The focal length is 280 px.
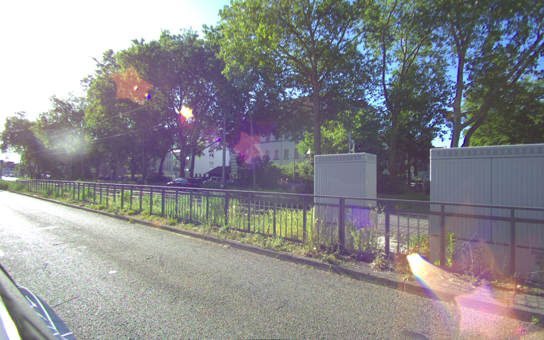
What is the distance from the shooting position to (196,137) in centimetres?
4389

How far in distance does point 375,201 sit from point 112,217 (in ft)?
27.2

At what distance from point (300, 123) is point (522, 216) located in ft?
74.3

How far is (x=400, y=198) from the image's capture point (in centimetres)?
397

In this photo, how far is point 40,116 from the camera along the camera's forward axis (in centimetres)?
5772

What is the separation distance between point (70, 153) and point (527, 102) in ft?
288

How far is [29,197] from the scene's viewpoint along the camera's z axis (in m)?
18.2

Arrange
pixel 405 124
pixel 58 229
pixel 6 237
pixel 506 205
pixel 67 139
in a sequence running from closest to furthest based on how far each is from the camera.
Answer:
pixel 506 205
pixel 6 237
pixel 58 229
pixel 405 124
pixel 67 139

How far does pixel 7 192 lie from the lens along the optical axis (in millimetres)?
22999

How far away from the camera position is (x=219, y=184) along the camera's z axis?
36.9 m

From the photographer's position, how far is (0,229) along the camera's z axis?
7486 millimetres

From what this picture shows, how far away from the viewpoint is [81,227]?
7815 mm

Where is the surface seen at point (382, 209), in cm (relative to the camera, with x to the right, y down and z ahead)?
(168, 57, 414)

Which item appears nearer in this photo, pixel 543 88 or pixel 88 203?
pixel 88 203

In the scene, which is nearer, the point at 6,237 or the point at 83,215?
the point at 6,237

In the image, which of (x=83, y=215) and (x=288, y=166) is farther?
(x=288, y=166)

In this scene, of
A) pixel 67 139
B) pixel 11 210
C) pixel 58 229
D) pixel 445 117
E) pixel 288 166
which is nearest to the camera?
pixel 58 229

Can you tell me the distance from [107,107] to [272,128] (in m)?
20.5

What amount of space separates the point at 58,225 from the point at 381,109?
87.0ft

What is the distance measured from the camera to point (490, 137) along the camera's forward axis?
32.8 meters

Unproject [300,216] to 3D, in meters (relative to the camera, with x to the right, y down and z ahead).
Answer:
(1.19, 1.68, 10.26)

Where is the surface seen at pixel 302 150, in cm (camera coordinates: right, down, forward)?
(538, -275, 4368)

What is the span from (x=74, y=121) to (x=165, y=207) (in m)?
59.1
